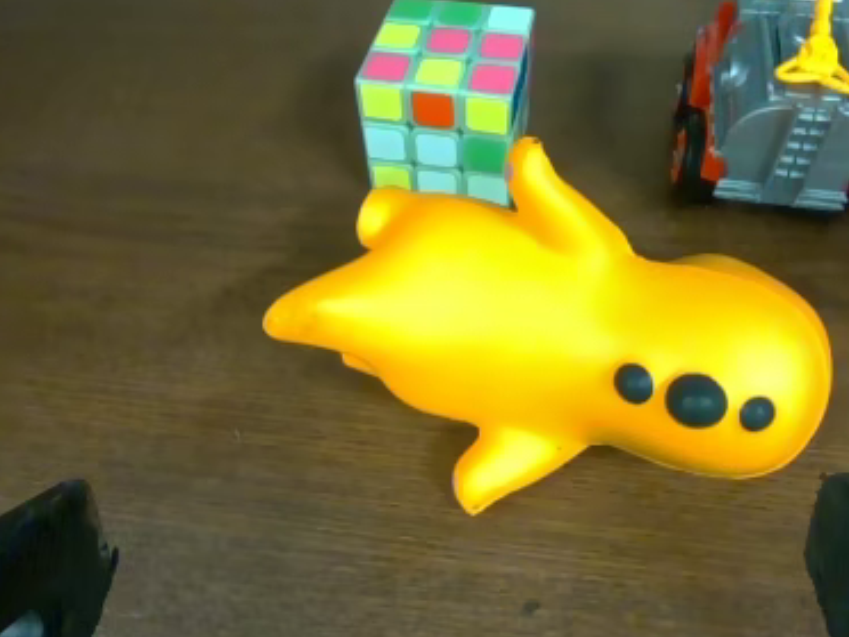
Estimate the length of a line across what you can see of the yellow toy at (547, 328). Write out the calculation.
Actual size ~ 12.1 cm
Endpoints: (386, 187), (712, 473)
Size in pixels = sqrt((712 - 386)**2 + (473 - 187)**2) = 434 px
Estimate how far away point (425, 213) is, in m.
0.205
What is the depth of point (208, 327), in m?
0.257
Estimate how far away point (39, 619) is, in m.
0.082
